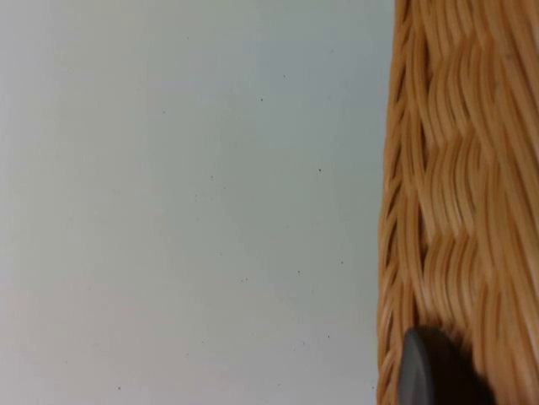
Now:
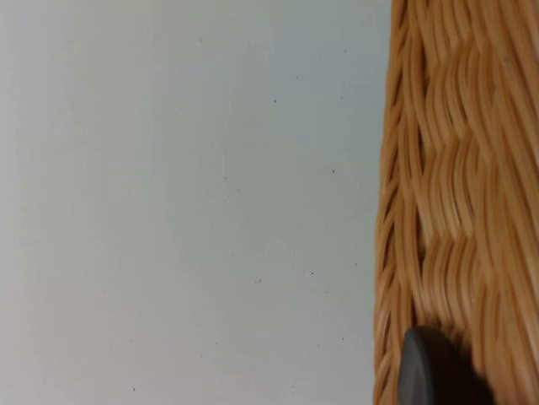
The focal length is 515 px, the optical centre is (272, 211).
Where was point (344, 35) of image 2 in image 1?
[331, 34]
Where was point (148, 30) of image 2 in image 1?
[136, 28]
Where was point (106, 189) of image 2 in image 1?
[93, 187]
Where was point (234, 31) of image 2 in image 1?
[222, 29]
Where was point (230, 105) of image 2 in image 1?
[218, 103]
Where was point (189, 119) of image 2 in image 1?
[176, 117]
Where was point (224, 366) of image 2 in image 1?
[211, 365]
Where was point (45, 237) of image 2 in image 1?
[31, 235]
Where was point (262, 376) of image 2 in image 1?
[249, 375]
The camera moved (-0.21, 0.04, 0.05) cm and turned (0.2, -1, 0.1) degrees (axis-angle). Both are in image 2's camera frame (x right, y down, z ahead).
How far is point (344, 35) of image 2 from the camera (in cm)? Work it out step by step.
In image 1: (331, 34)
Lens distortion: small
With the camera's turn undone = (331, 34) rotated by (-0.2, 1, -0.1) degrees = (340, 36)
Parallax in x = 340 - 344 = -4 px, too small to triangulate
Depth by eye: about 29.1 cm
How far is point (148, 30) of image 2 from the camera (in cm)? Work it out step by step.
In image 1: (136, 28)
Lens distortion: small
With the camera's turn undone = (136, 28) rotated by (-0.2, 1, -0.1) degrees = (145, 31)
Parallax in x = 145 - 148 = -3 px, too small to triangulate
Depth by eye: about 30.7 cm
